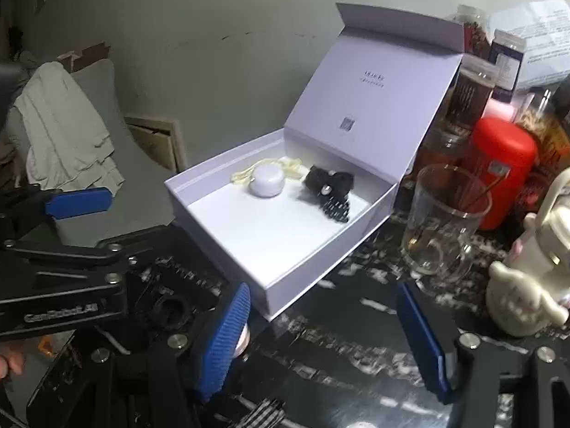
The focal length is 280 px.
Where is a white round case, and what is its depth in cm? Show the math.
Location: (266, 180)
Endpoints: (249, 178), (285, 178)
Apparent size = 285 - 249 = 36 px
True size ≈ 5.2 cm
Distance from the camera = focal length * true size / apparent size = 280 * 5.2 / 36 = 40.4 cm
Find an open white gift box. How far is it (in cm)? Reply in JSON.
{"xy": [279, 288], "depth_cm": 25.4}
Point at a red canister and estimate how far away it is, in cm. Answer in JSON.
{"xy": [504, 168], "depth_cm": 31.5}
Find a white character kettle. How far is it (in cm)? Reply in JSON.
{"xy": [550, 255], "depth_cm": 19.5}
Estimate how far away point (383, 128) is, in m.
0.38
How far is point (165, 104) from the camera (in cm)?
81.0
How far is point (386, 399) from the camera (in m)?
0.22
